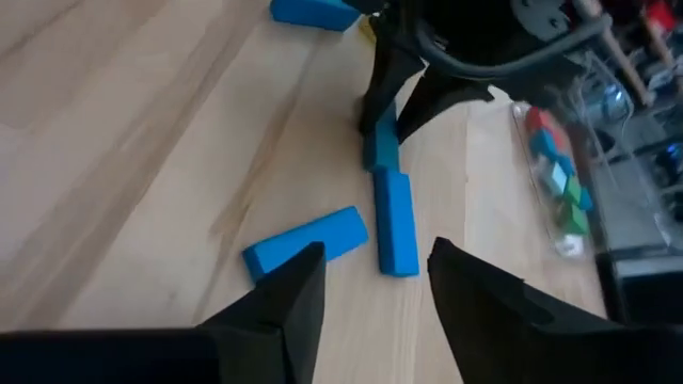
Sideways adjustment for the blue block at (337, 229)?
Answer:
left: 0.014 metres
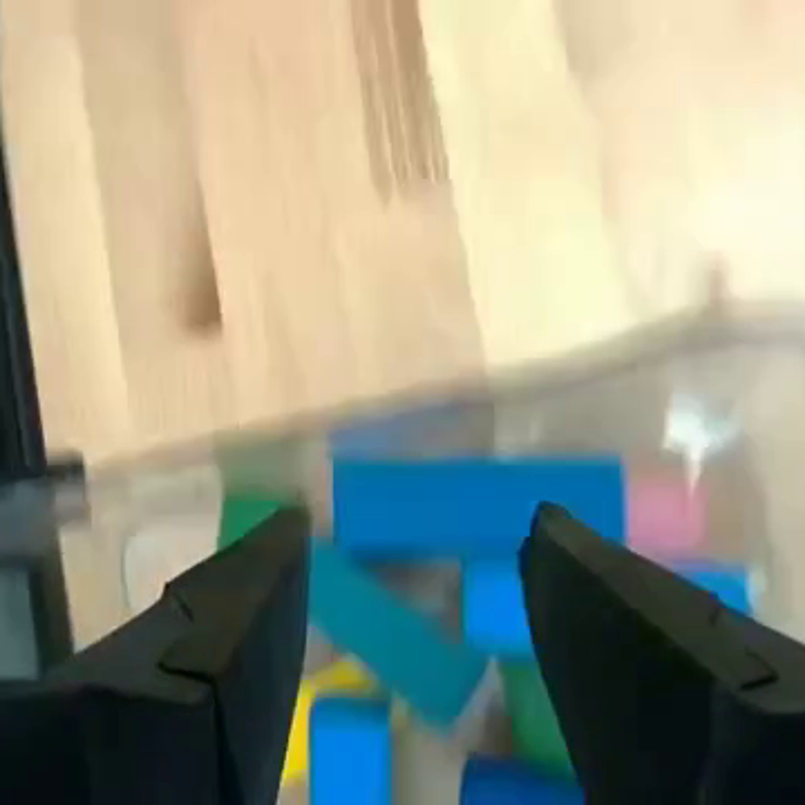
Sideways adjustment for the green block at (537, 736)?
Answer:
right: 0.044 metres
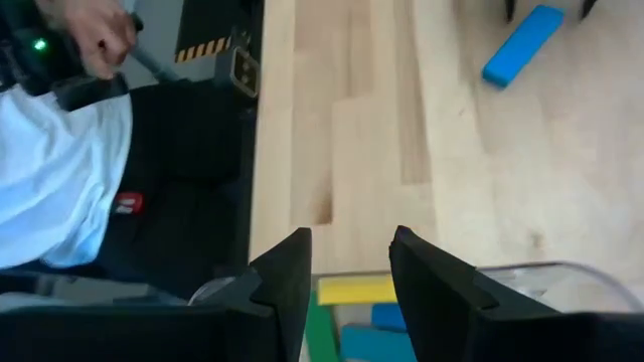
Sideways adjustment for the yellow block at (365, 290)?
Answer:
right: 0.021 metres
